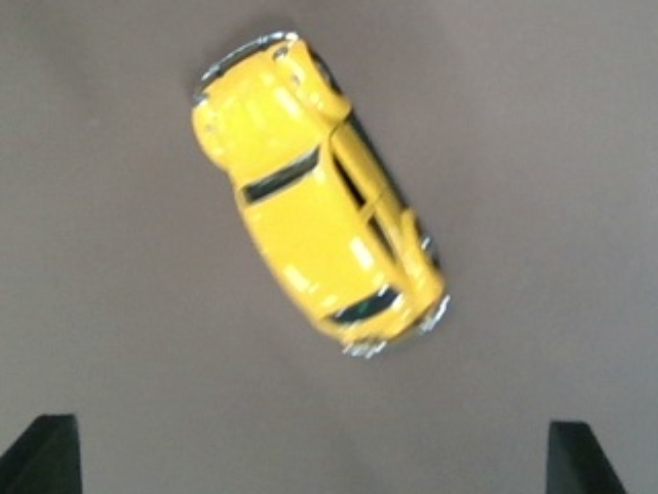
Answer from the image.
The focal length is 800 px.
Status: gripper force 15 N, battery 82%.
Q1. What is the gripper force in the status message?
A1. The gripper force is 15 N.

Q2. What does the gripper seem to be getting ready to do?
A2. Pick up the toy car

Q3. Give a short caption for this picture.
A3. Yellow toy car on a plain surface

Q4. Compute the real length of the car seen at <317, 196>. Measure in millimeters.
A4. 108 mm

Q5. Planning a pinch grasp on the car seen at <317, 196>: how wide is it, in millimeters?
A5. 49 mm

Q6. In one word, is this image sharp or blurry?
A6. Blurry

